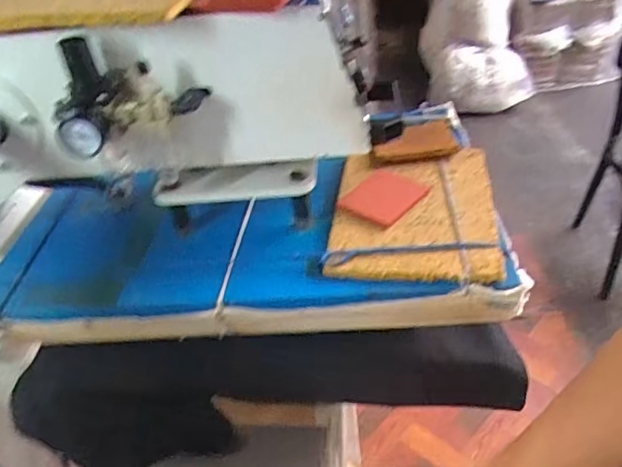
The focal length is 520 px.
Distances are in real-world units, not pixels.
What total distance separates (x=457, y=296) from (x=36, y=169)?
50.5cm

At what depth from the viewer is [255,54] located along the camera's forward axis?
1.753ft

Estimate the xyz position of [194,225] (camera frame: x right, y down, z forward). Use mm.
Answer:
(-141, -10, 633)

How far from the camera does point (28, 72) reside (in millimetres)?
525

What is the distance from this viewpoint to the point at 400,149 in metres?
0.718

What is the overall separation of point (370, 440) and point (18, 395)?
1075 millimetres

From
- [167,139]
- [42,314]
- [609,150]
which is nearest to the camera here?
[167,139]

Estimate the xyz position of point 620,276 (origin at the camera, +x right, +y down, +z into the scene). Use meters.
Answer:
(1.192, 0.166, 2.015)

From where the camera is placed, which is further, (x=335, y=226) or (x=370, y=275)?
(x=335, y=226)

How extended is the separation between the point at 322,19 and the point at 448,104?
1.347ft

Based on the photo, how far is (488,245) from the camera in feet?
1.884

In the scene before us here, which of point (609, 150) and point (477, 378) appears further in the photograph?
point (609, 150)

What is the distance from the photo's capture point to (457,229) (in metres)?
0.604

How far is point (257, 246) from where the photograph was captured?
0.609 meters

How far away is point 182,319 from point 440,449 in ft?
3.951

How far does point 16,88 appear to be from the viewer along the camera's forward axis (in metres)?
0.548

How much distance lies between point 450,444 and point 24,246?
1.289m

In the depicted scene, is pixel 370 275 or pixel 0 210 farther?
pixel 0 210

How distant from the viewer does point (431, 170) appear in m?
0.704

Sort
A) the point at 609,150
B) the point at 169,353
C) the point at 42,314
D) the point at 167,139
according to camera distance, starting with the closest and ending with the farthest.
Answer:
the point at 167,139 → the point at 42,314 → the point at 169,353 → the point at 609,150

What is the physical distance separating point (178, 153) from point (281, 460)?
0.413m

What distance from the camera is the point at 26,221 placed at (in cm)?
71.6

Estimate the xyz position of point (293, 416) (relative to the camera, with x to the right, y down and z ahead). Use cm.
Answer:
(-2.3, 24.2, 69.5)
